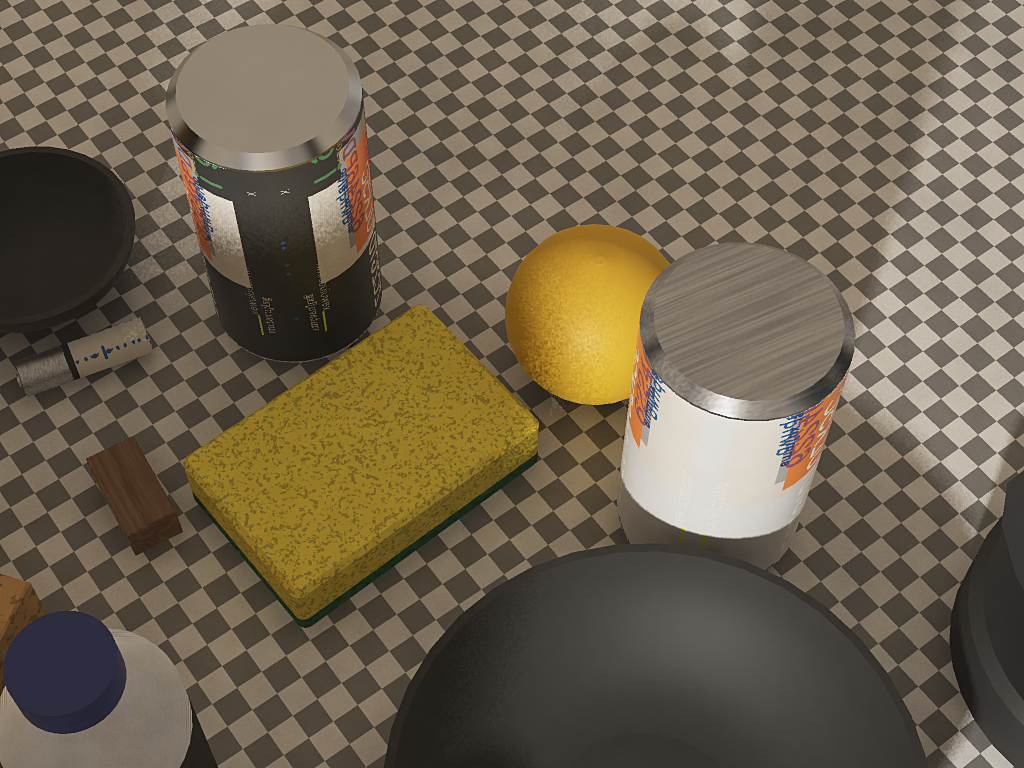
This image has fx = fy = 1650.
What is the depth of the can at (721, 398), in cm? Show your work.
Physical span ≈ 6.3 cm
Edge pixels: (632, 381), (831, 420)
Span in pixels = sqrt((831 - 632)^2 + (420 - 381)^2) = 203 px
Distance = focal length * physical span / span in pixels = 1650 * 6.3 / 203 = 51.2 cm
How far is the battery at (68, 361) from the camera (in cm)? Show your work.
Physical span ≈ 5.1 cm
Edge pixels: (17, 380), (147, 333)
Span in pixels = sqrt((147 - 17)^2 + (380 - 333)^2) = 138 px
Distance = focal length * physical span / span in pixels = 1650 * 5.1 / 138 = 61.0 cm
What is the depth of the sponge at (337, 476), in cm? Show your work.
Physical span ≈ 11.1 cm
Edge pixels: (237, 549), (486, 369)
Span in pixels = sqrt((486 - 237)^2 + (549 - 369)^2) = 307 px
Distance = focal length * physical span / span in pixels = 1650 * 11.1 / 307 = 59.7 cm
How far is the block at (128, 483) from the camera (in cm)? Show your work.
Physical span ≈ 4.0 cm
Edge pixels: (109, 447), (160, 542)
Span in pixels = sqrt((160 - 109)^2 + (542 - 447)^2) = 108 px
Distance = focal length * physical span / span in pixels = 1650 * 4.0 / 108 = 61.1 cm
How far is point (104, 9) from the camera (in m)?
0.739
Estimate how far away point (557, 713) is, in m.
0.555
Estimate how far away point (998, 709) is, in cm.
53.8
